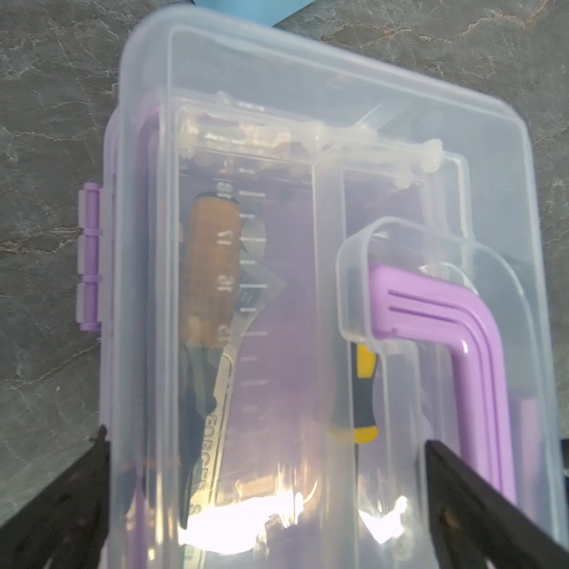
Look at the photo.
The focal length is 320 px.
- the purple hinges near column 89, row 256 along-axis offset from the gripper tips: 3.6 centimeters.
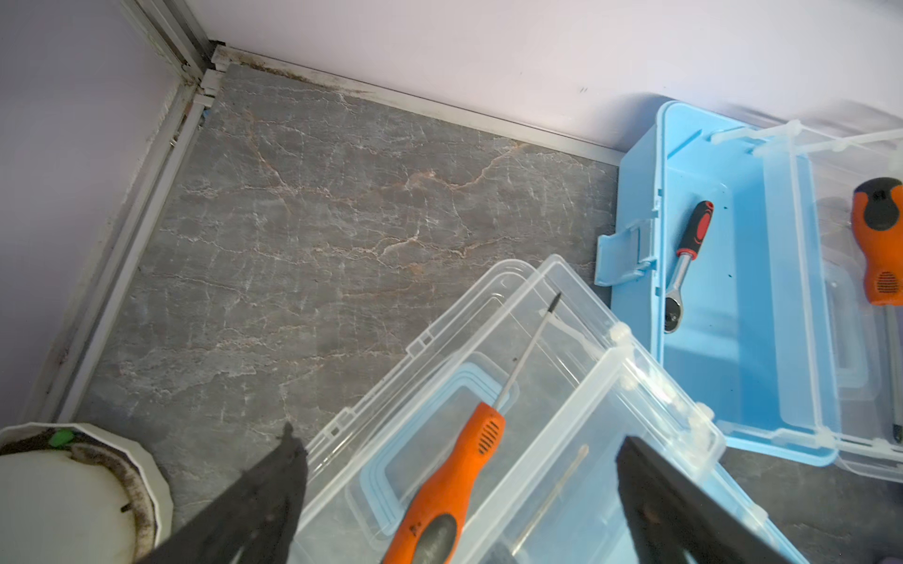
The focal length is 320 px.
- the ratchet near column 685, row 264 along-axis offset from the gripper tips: 22.7 centimeters.
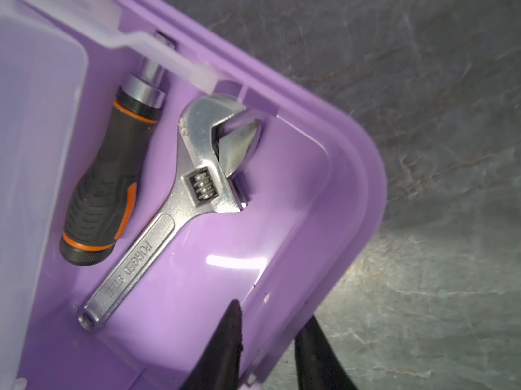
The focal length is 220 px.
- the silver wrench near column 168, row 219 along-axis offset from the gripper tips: 5.7 centimeters.
